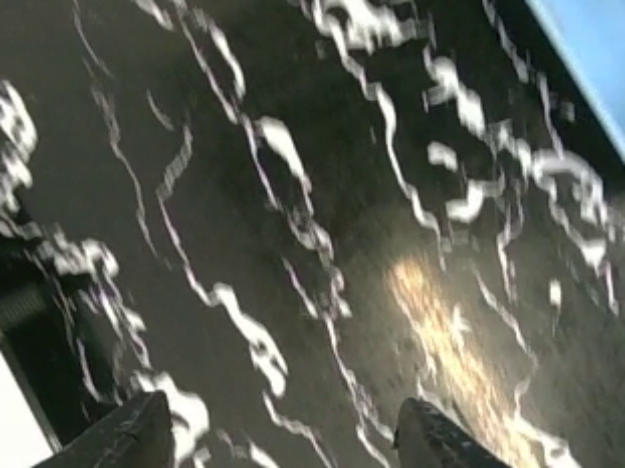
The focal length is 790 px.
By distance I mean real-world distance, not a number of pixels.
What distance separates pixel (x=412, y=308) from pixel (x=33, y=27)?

Around 20.3 cm

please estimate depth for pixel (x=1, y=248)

Around 36.7 cm

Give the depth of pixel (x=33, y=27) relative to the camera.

Around 34.5 cm

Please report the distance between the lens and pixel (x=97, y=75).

Around 34.0 cm

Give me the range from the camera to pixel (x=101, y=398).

Around 36.5 cm

